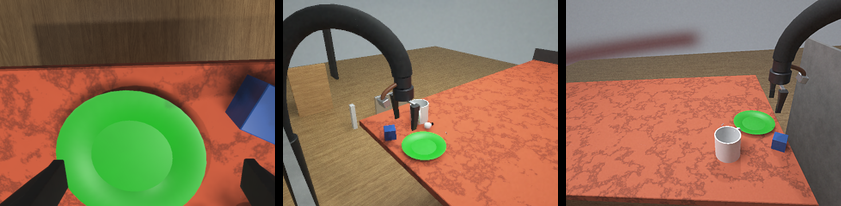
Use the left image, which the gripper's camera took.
I need to line up with the block @ column 267, row 111. How far sideways (mm)? No need to be exact. Reply in plain English. -> Maybe 98 mm right.
Camera-to-block @ column 267, row 111 range (mm)? No need to be exact. Reply in plain English. -> Depth: 172 mm.
Which way in the onboard image, up or down, gets the tool pointing at the block @ column 267, row 111? Reply in plain English. -> Shift up, then it points at the block @ column 267, row 111.
